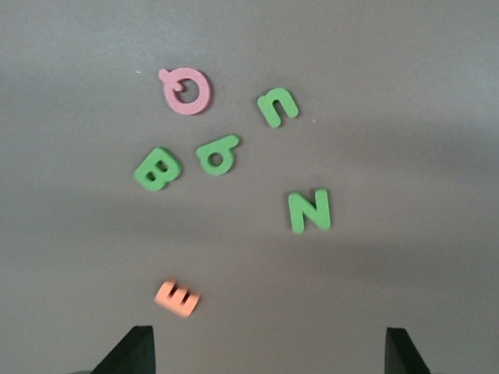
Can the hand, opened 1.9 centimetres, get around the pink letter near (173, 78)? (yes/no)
No

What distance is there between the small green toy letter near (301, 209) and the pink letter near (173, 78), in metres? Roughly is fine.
About 0.13 metres

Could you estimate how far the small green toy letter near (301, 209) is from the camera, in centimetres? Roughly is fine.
About 30 centimetres

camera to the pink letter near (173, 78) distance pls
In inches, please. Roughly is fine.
About 11 inches

